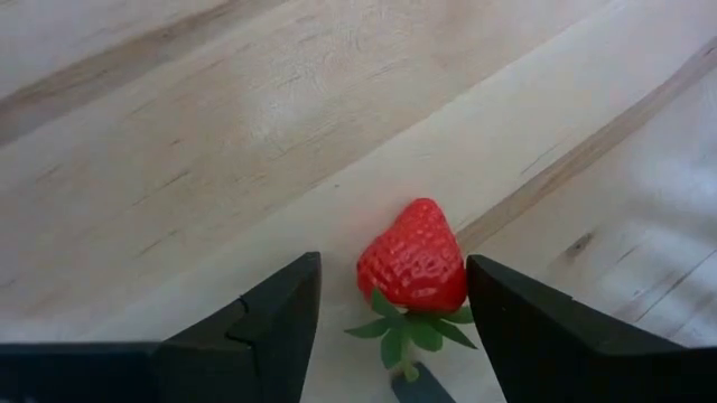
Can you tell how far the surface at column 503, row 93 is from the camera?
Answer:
I'd say 12.5 centimeters.
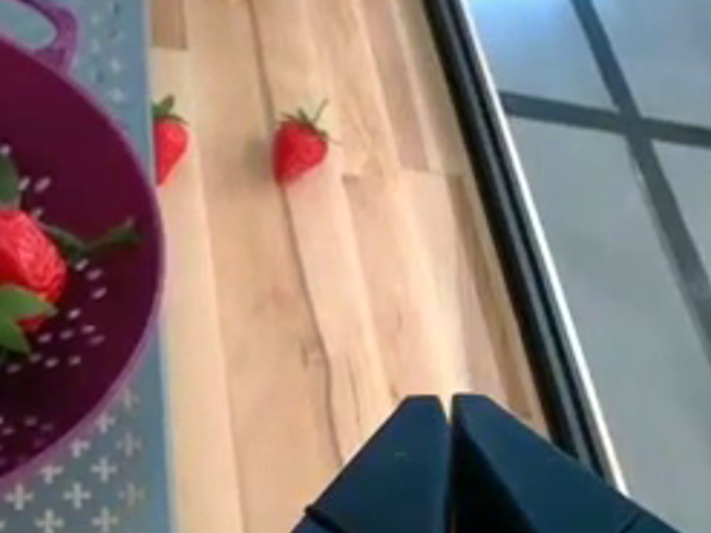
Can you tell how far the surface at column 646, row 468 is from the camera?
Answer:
I'd say 170.8 centimeters.
